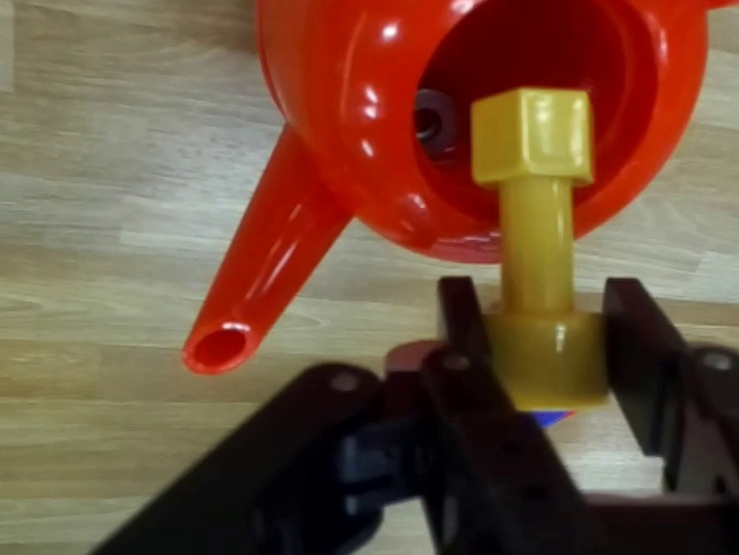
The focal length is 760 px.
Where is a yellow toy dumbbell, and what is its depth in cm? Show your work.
Position in the image: (538, 245)
Opposite edges: (527, 87), (547, 409)
Apparent span = √((547 − 527)² + (409 − 87)²) = 323 px
Actual span ≈ 6.6 cm
Depth = focal length × actual span ÷ apparent span = 760 × 6.6 ÷ 323 = 15.5 cm
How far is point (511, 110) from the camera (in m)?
0.157
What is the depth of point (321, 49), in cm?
15.8
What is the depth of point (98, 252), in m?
0.248
